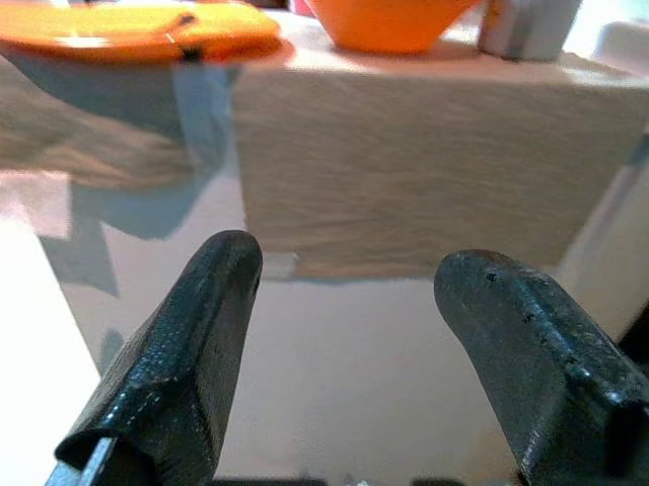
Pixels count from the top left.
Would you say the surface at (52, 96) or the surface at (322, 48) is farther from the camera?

surface at (322, 48)

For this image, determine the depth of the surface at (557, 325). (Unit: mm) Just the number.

64

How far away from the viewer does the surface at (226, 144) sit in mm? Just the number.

330

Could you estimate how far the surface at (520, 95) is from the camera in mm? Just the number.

312

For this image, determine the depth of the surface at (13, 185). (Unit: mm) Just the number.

331

